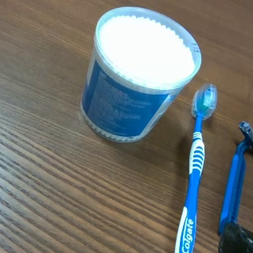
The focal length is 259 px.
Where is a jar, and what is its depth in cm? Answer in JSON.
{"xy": [141, 72], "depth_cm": 17.7}
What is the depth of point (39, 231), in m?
0.19
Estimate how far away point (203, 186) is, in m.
0.23
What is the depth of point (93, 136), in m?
0.24
